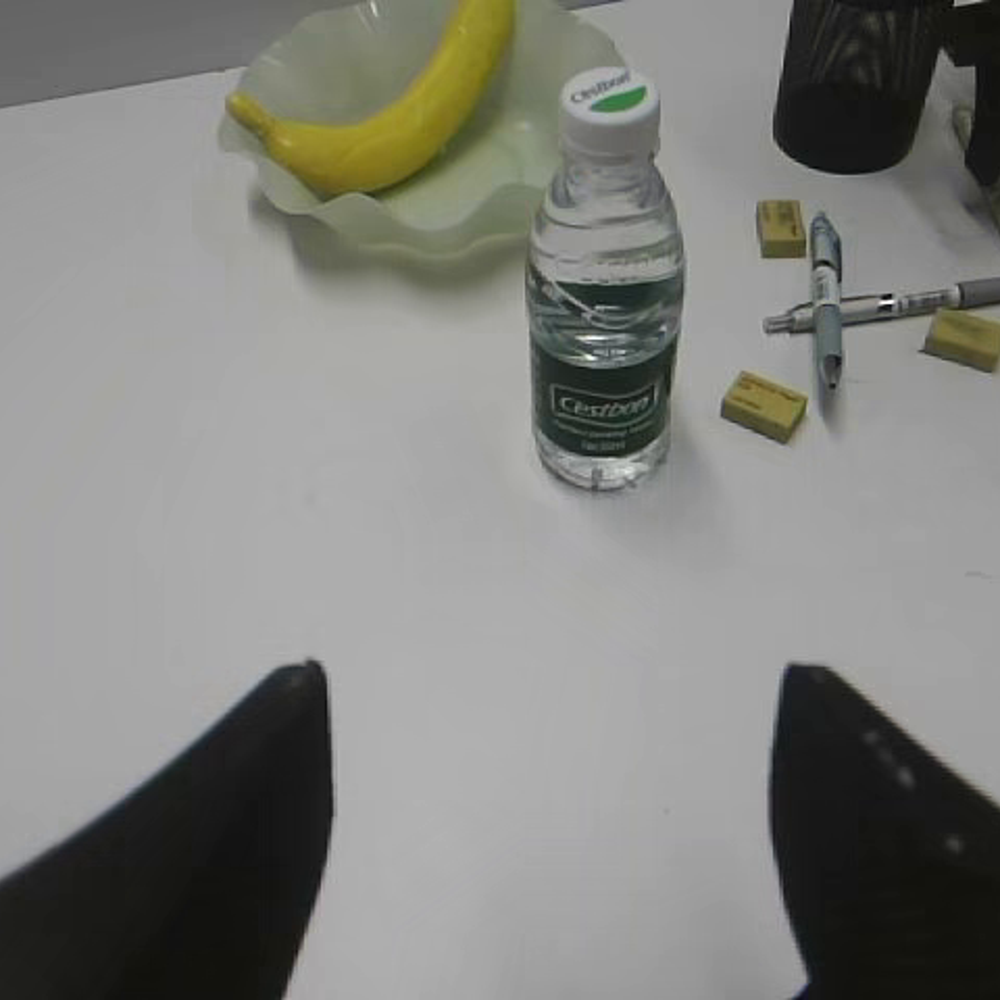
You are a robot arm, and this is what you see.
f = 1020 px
In the camera image, is the blue-capped pen at (x=828, y=348) up or down from the banana at (x=369, y=155)?
Down.
Does the blue-capped pen at (x=828, y=348) have to shift right or left so it's in the horizontal middle of the photo?
Left.
For grasp planning: is the width of the bottle at (x=605, y=240) more than 5 in?
No.
Compared with the bottle at (x=605, y=240), is the banana at (x=369, y=155) closer to the camera or farther from it?
Farther.
